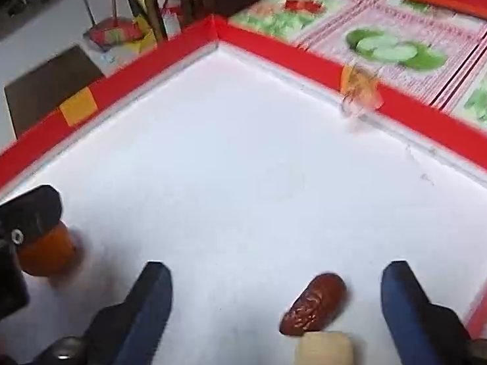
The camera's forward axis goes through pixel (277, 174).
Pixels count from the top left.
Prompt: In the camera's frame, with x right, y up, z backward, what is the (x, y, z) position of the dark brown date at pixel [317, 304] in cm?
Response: (1.7, -5.4, -15.3)

